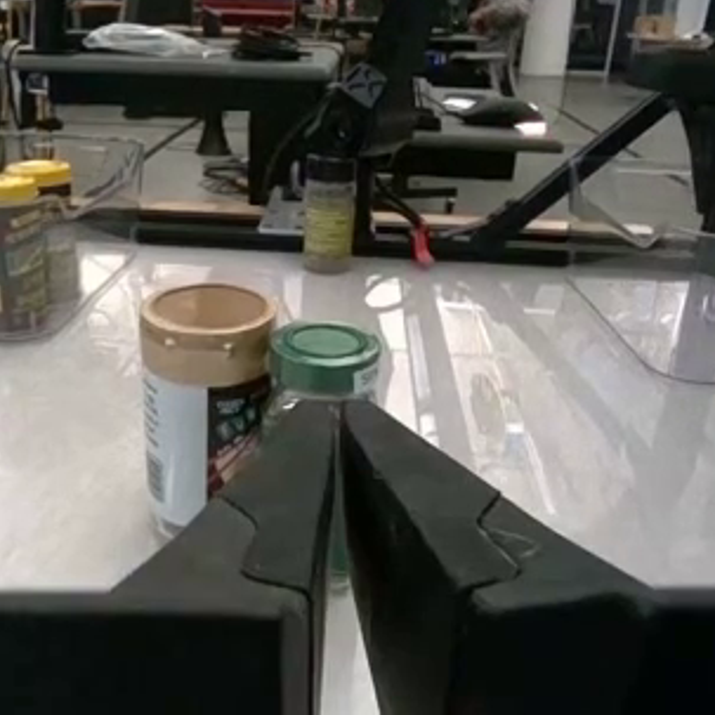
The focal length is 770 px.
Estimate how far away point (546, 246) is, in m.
0.752
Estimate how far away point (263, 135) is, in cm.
113.4
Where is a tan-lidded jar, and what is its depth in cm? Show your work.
Pixel: (204, 322)
Endpoints: (145, 408), (263, 408)
Size in pixels = 263 − 145 = 118 px
Actual size ≈ 4.9 cm
Depth = focal length × actual size ÷ size in pixels = 770 × 4.9 ÷ 118 = 32.0 cm
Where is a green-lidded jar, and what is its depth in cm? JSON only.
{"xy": [324, 352], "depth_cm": 28.8}
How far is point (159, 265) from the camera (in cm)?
71.9
